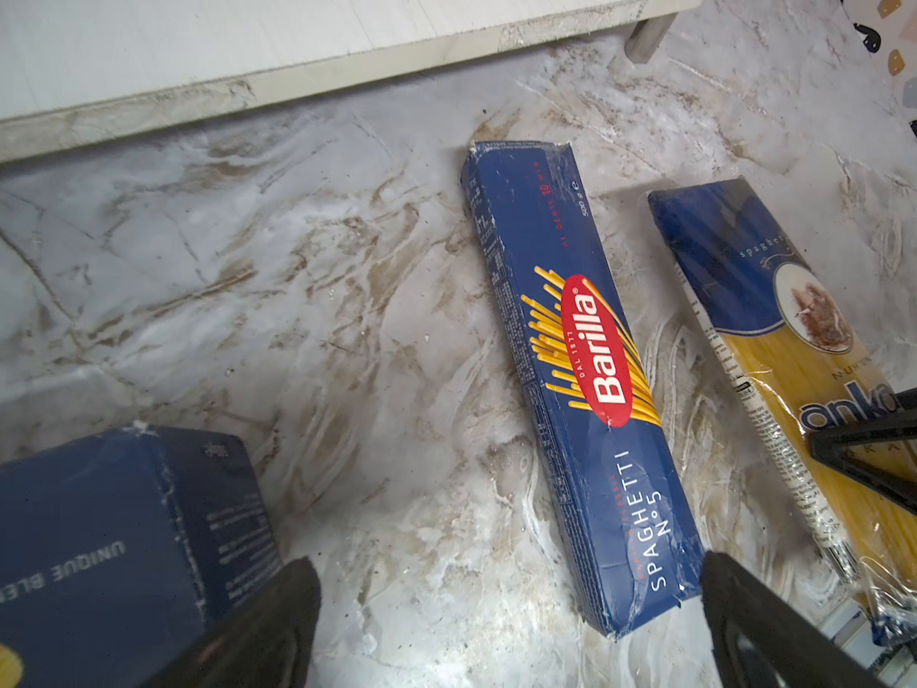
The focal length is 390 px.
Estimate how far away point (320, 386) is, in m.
0.209
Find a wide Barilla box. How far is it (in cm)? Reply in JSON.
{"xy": [623, 512], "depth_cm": 20.1}
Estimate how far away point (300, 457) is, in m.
0.199
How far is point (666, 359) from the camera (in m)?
0.275
